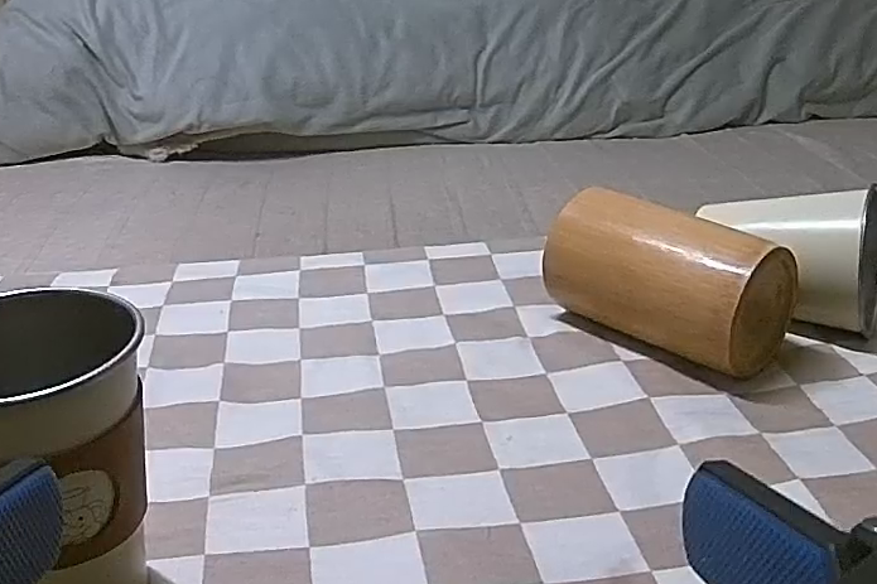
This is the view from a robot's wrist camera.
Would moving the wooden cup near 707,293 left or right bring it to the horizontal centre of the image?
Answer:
Left.
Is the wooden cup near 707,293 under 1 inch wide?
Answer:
Nope.
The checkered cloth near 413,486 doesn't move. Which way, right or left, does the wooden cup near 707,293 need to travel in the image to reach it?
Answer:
Left.
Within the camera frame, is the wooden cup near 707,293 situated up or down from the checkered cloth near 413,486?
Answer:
Up.
